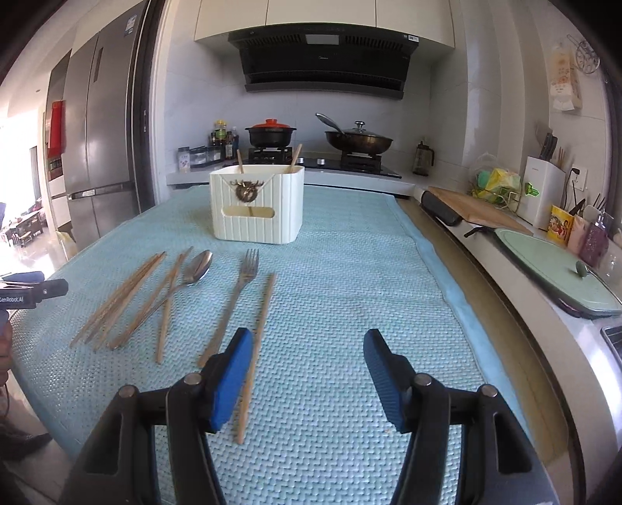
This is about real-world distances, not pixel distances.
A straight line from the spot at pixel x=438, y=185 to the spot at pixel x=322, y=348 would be 40 in long.
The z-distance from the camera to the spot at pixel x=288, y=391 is 7 in.
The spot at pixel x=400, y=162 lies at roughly 49 in from the camera.
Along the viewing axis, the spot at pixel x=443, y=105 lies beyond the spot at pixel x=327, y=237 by 16 in.
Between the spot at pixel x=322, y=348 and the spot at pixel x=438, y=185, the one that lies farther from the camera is the spot at pixel x=438, y=185.
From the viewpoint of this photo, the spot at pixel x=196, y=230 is 18 in away.
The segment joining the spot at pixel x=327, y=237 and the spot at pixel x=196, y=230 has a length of 11 in.
